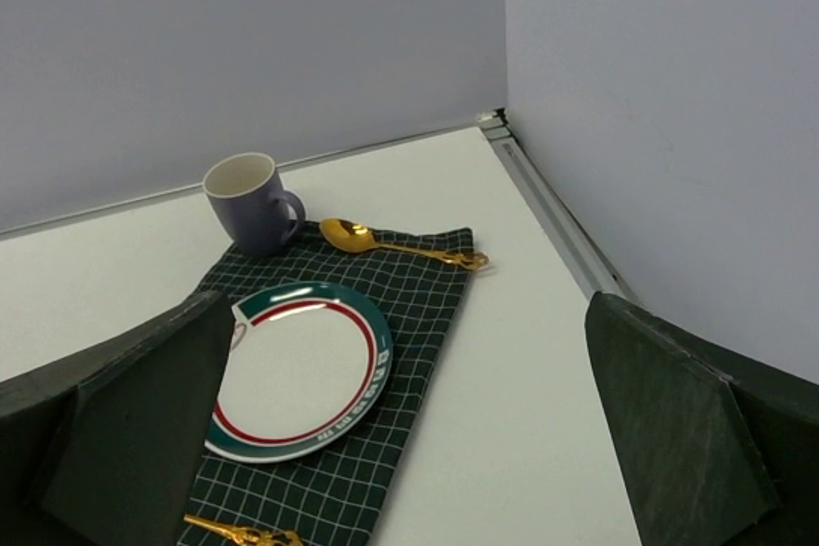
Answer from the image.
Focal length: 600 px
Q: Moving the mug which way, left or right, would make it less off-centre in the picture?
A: right
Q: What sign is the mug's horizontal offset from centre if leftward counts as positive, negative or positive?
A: positive
